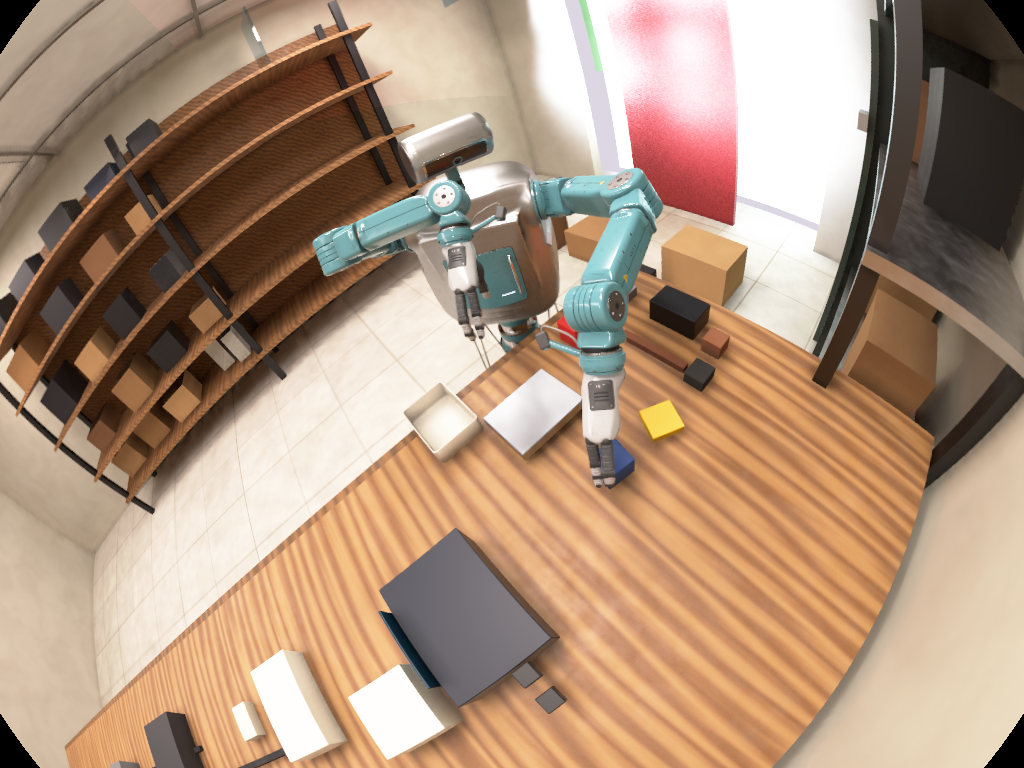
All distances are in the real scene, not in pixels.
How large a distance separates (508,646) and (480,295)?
2.875 feet

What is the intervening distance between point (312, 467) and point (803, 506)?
2355 millimetres

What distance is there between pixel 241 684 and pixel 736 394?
4.359 feet

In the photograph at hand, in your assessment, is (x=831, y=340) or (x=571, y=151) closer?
(x=831, y=340)

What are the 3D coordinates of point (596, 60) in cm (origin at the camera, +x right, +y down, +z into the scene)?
(87.2, -333.8, 267.6)

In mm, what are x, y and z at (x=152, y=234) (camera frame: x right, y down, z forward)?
(-2932, -1219, 1776)

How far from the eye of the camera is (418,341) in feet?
8.136

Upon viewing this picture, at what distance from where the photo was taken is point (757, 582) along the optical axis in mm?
446

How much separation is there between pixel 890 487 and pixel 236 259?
155.09 inches

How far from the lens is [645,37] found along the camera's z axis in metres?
1.720

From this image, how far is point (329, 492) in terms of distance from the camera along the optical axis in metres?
1.863

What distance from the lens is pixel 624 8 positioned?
1.603m

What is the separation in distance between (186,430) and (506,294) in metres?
3.039

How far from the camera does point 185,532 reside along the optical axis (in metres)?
1.944

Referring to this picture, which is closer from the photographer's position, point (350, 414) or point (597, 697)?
point (597, 697)

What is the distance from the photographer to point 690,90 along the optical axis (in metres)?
1.846

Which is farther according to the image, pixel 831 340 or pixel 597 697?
pixel 831 340

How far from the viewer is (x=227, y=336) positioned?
90.66 inches

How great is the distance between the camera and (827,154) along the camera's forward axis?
5.509ft

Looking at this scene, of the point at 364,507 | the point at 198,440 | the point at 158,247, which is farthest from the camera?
the point at 198,440

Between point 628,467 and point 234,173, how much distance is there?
341.9cm

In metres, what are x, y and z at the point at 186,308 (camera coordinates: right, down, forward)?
(-2.862, -0.664, 2.282)

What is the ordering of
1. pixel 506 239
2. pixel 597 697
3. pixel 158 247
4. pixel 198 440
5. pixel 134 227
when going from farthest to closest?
1. pixel 198 440
2. pixel 158 247
3. pixel 134 227
4. pixel 506 239
5. pixel 597 697
